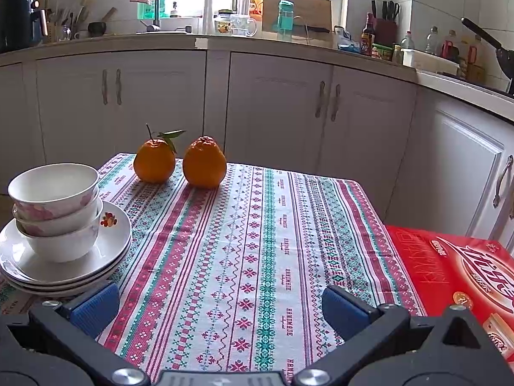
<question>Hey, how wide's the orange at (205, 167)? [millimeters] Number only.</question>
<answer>79</answer>
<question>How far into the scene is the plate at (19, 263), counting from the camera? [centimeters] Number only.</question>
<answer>32.8</answer>
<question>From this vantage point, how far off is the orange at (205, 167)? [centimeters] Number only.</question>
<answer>55.2</answer>
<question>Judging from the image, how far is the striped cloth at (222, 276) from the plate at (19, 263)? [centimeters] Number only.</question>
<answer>25.6</answer>
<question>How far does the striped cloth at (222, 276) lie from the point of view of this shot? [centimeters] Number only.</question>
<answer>38.3</answer>
